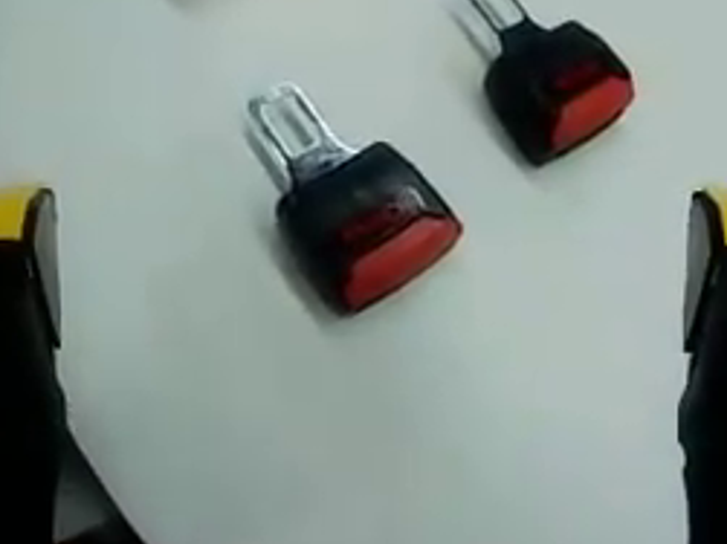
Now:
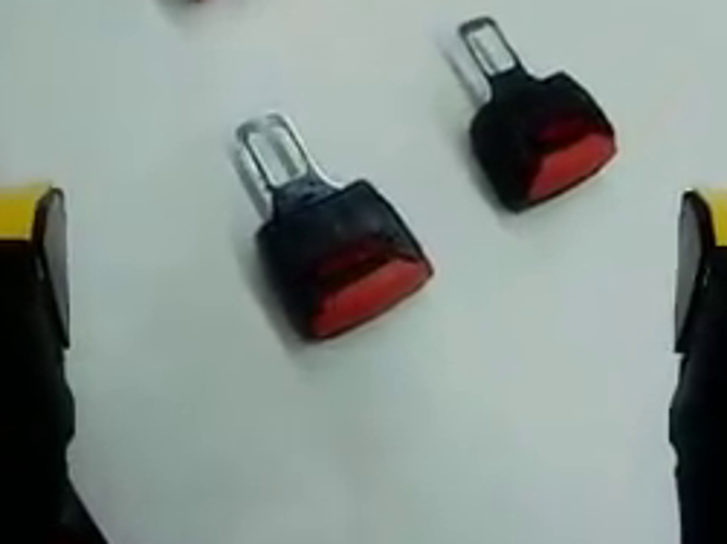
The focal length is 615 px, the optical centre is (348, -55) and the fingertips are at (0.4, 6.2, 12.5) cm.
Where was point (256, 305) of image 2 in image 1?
[281, 278]
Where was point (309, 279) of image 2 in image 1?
[335, 246]
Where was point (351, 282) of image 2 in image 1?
[379, 245]
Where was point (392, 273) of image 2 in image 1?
[421, 234]
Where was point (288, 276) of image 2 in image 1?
[312, 246]
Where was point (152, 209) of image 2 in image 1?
[167, 191]
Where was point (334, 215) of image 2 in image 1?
[354, 180]
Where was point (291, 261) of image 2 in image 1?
[313, 231]
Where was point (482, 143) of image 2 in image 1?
[497, 97]
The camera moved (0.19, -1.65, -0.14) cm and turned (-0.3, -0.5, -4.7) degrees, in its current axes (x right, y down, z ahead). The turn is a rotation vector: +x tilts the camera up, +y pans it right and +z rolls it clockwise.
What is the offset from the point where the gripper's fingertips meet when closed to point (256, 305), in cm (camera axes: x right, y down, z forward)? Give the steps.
In image 1: (281, 278)
Lens distortion: too large to triangulate
Estimated depth ≈ 19.2 cm
Right of the camera ≈ -3.3 cm
Down from the camera ≈ 13.0 cm
Offset = (right, down, depth) - fingertips = (-3.3, 13.0, 19.2) - (0.4, 6.2, 12.5) = (-3.7, 6.8, 6.7) cm
Would closing now pinch that exact spot? no
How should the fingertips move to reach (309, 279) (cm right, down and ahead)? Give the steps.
In image 1: (335, 246)
Lens distortion: too large to triangulate
Estimated depth ≈ 18.1 cm
Right of the camera ≈ -1.3 cm
Down from the camera ≈ 11.0 cm
Offset = (right, down, depth) - fingertips = (-1.3, 11.0, 18.1) - (0.4, 6.2, 12.5) = (-1.7, 4.8, 5.6) cm
Would closing now pinch that exact spot? no
